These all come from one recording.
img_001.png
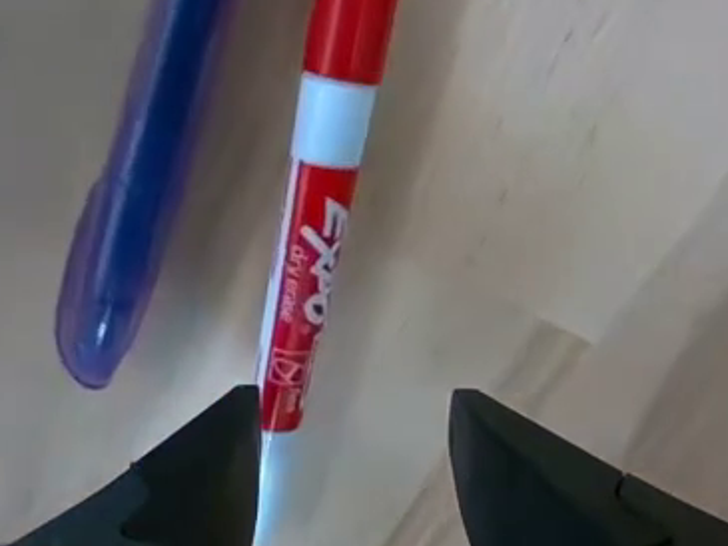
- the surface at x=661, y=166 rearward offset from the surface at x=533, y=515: 3.2 cm
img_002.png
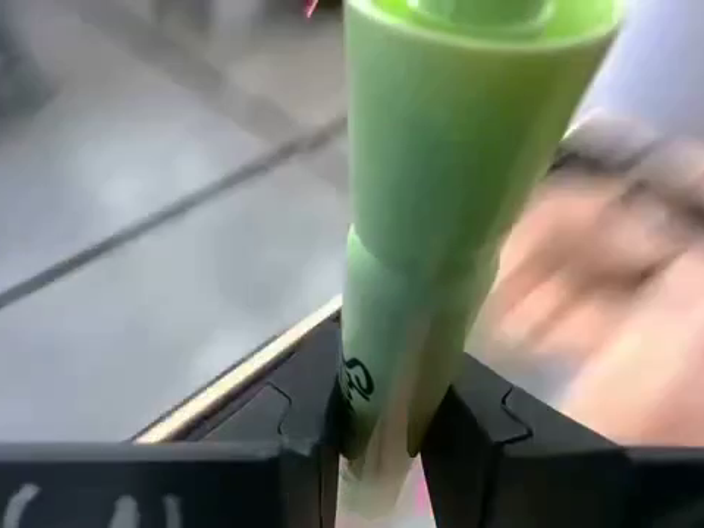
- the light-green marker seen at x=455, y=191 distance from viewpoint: 4.3 cm
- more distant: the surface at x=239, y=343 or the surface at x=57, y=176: the surface at x=57, y=176
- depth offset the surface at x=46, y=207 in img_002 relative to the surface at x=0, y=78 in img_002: -51.1 cm
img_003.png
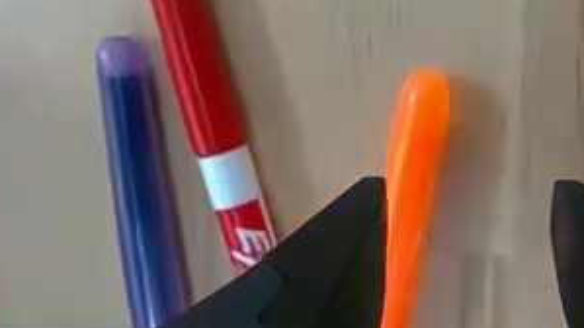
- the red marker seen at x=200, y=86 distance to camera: 13.8 cm
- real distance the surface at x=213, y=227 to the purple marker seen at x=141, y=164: 2.1 cm
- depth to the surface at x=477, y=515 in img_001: 9.3 cm
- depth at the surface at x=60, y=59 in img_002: 269.8 cm
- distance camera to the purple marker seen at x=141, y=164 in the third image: 15.2 cm
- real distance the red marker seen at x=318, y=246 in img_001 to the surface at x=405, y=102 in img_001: 2.6 cm
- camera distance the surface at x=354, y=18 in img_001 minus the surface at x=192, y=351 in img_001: -2.6 cm
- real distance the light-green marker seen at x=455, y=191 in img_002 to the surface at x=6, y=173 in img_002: 267.8 cm
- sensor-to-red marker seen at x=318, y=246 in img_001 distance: 10.2 cm
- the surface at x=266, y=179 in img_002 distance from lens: 220.1 cm
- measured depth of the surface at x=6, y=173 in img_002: 214.3 cm
